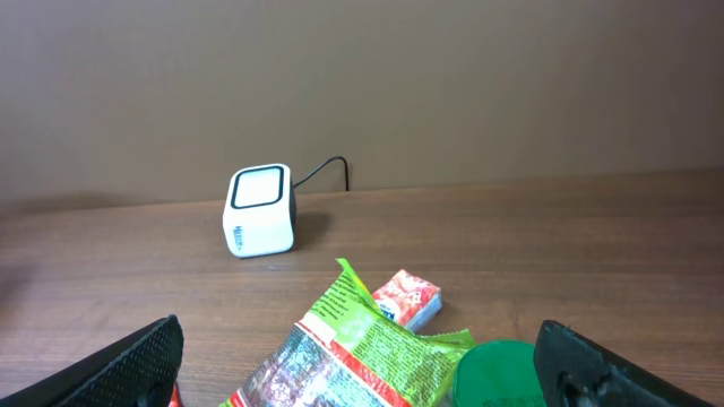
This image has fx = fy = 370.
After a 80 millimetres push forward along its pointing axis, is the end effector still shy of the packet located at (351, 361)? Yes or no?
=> yes
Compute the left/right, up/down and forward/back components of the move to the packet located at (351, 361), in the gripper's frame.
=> left: 6 millimetres, down: 136 millimetres, forward: 115 millimetres
